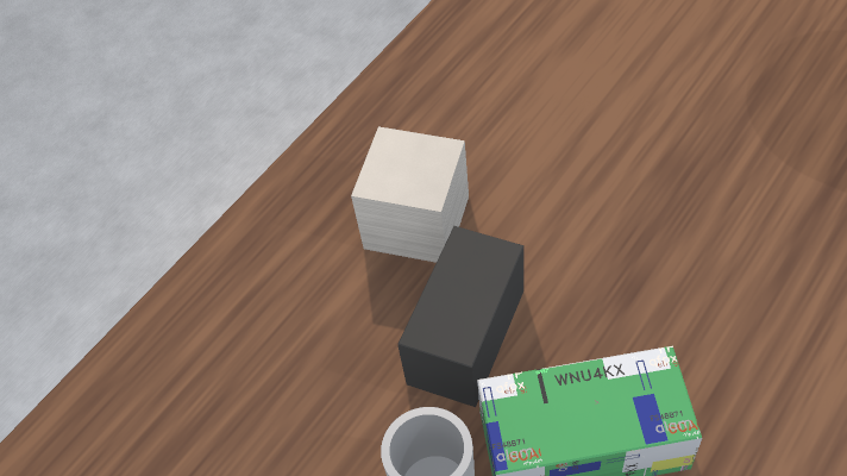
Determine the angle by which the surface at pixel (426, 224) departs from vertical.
approximately 0°
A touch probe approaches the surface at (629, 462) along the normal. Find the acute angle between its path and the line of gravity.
approximately 90°
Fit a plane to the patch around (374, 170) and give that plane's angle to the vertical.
approximately 90°
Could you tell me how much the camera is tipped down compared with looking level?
approximately 54°
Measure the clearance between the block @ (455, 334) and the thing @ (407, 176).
approximately 0.8 centimetres
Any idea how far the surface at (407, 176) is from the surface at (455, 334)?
approximately 10.2 centimetres
